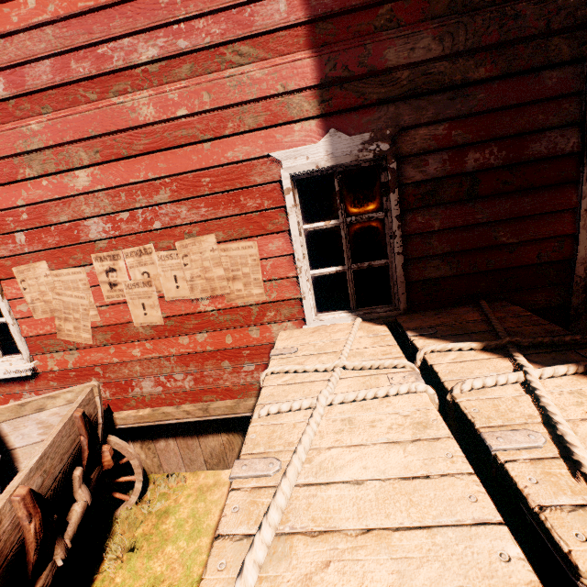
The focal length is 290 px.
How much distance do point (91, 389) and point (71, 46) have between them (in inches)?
115

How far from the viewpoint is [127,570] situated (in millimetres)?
2660

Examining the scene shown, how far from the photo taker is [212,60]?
7.71 feet

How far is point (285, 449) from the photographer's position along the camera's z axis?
1.38 meters

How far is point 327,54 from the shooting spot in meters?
2.26

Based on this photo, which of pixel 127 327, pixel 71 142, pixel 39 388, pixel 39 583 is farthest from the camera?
pixel 39 388

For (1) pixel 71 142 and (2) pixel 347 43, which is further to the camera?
(1) pixel 71 142

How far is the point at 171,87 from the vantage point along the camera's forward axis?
242 cm

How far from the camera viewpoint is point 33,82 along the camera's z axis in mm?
2482

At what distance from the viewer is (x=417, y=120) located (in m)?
2.34

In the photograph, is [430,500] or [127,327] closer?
[430,500]

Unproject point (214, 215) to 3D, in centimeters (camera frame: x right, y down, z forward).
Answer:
(-72, -70, 266)

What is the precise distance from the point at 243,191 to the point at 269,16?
1.29 metres

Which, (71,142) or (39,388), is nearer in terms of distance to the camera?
(71,142)

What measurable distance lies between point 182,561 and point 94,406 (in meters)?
1.62

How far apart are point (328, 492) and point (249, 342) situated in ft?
6.40

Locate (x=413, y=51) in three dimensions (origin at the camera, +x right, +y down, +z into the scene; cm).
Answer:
(90, -182, 221)

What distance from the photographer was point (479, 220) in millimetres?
2500

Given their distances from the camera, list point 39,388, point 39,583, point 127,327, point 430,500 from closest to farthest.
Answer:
point 430,500 < point 39,583 < point 127,327 < point 39,388

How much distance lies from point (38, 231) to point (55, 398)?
1.60 metres

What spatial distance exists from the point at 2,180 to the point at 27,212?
0.33 metres

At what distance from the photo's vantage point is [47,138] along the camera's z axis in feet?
8.50

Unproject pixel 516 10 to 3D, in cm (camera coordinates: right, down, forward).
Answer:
(160, -203, 210)
